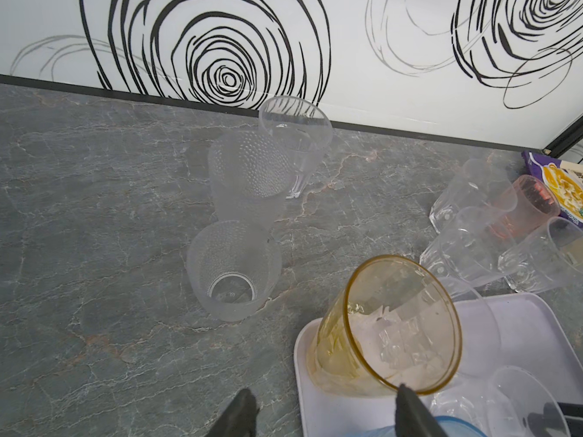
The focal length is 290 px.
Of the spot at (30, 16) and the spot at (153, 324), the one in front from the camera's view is the spot at (153, 324).
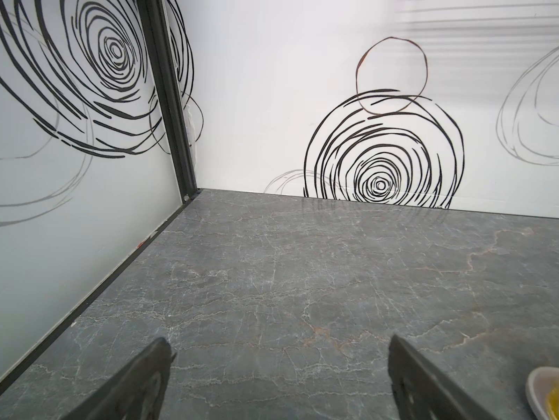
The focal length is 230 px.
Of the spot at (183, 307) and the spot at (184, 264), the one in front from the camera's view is the spot at (183, 307).
